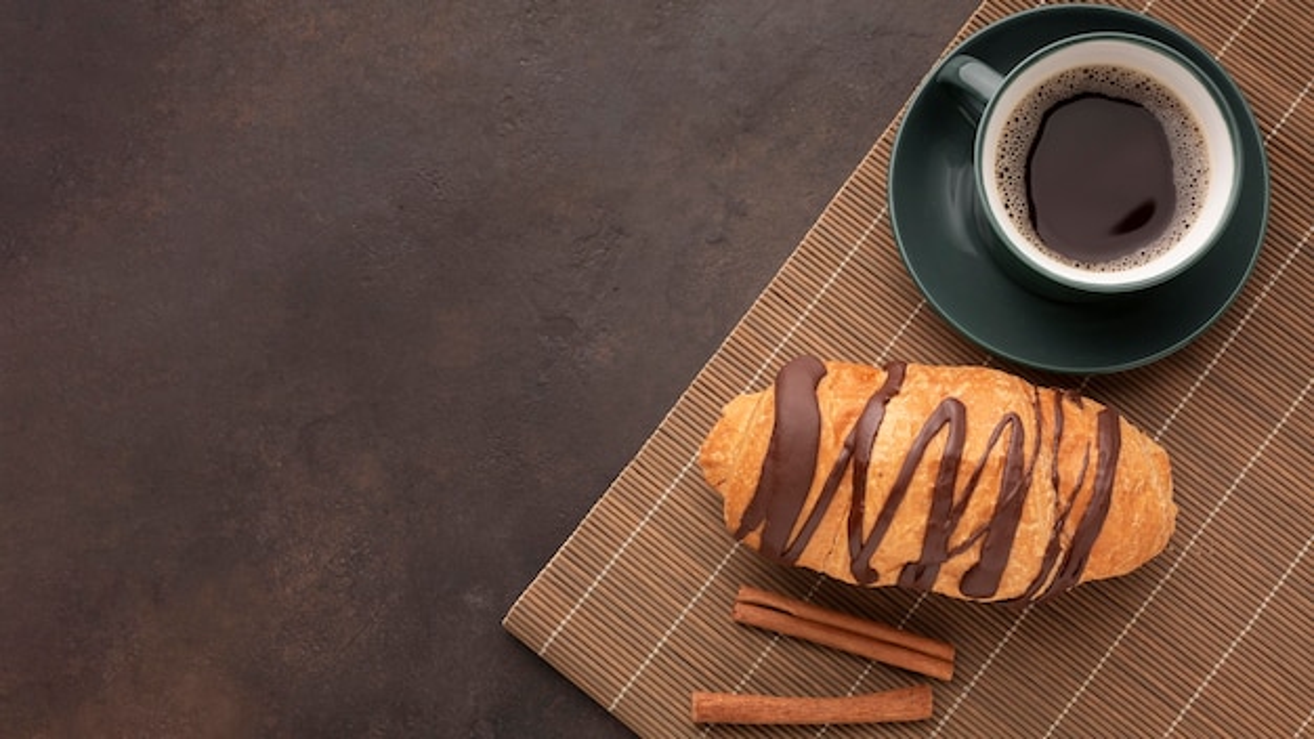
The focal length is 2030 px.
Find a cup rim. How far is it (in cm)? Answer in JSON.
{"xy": [1132, 273], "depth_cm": 63.3}
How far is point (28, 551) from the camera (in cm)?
75.0
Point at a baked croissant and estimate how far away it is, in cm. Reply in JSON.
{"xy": [939, 479], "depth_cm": 63.6}
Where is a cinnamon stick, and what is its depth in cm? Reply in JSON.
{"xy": [813, 708], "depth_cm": 69.0}
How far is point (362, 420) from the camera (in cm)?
74.6
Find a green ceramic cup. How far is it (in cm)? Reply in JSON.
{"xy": [1109, 80], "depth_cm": 64.6}
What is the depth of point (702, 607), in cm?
70.1
